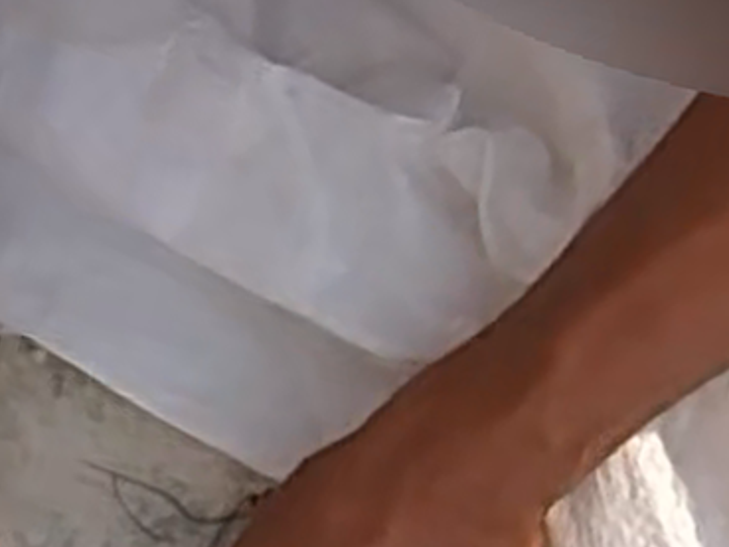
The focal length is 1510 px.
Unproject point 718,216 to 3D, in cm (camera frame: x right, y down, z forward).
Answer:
(8.3, -1.4, 36.7)

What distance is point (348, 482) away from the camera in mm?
403

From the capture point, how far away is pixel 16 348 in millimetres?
484

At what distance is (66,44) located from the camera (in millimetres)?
454

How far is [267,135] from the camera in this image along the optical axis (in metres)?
0.43

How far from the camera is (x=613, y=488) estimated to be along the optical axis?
428 millimetres

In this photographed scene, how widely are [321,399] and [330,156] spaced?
0.08 metres

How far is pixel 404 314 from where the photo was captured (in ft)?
1.43

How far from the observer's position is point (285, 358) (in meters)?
0.47

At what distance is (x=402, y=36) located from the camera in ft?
1.61

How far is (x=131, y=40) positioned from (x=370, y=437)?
140 mm

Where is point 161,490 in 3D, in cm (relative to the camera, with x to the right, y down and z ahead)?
(-6.4, 6.8, 47.6)

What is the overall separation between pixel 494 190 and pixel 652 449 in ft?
0.27

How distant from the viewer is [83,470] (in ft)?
1.56

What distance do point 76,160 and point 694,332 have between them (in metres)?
0.19

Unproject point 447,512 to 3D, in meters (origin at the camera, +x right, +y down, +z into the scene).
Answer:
(0.020, 0.060, 0.392)
